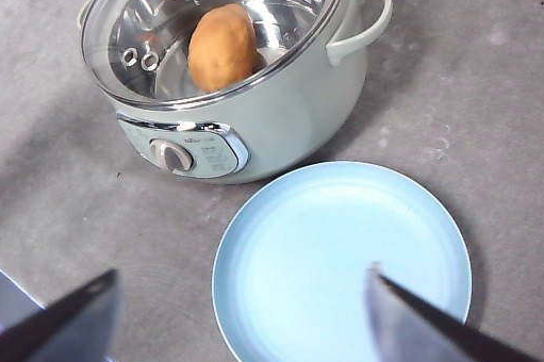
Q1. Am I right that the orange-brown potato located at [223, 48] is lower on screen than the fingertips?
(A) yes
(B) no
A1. B

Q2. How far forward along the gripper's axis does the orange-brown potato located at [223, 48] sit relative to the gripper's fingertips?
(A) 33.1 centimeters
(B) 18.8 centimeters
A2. A

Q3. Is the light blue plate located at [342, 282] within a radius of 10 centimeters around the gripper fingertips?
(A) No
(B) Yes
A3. A

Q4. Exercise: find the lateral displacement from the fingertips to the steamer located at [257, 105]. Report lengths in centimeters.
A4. 1.1 centimeters right

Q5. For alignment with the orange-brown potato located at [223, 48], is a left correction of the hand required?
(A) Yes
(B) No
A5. A

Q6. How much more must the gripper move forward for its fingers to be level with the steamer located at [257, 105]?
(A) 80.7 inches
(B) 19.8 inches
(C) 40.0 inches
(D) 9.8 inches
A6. D

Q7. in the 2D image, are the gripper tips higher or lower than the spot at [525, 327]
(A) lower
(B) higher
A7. B

